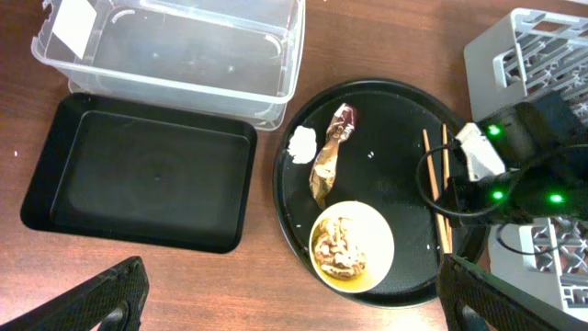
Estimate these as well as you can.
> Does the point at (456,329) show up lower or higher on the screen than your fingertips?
lower
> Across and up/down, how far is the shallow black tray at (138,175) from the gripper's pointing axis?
8.9 inches to the left, 5.0 inches down
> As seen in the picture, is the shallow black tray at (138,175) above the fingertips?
yes
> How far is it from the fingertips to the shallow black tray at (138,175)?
15.8 inches
